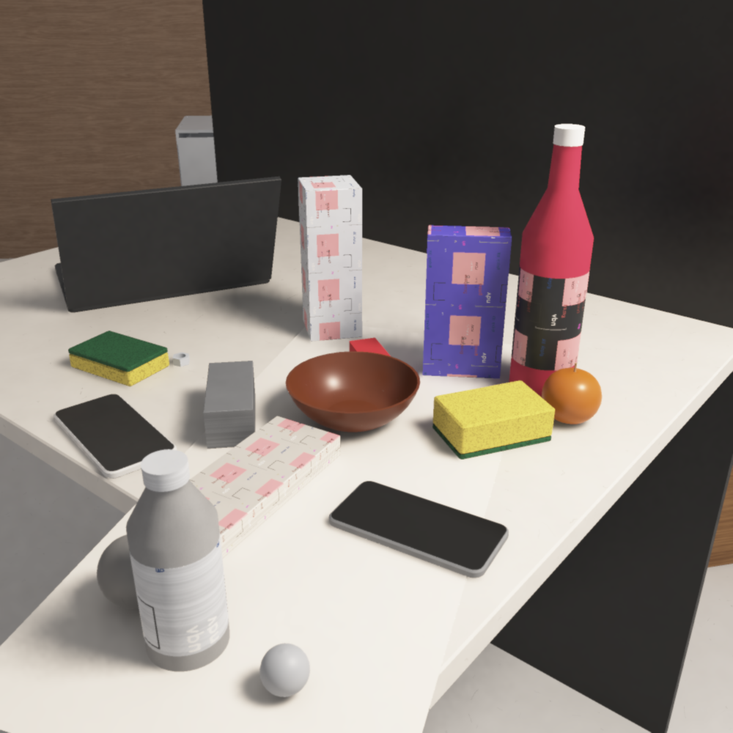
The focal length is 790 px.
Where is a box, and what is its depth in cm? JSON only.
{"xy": [331, 256], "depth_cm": 101.1}
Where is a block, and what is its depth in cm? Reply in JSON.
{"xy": [229, 404], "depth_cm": 81.2}
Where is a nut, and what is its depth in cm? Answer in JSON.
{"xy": [181, 359], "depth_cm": 98.7}
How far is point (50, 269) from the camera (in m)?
1.32
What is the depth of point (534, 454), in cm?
81.0
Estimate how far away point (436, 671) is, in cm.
55.7
